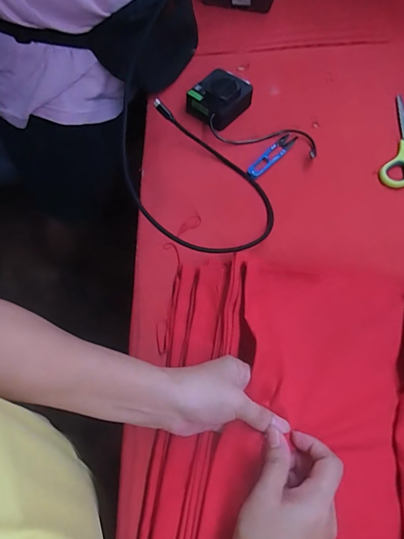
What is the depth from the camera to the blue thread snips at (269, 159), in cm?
53.5
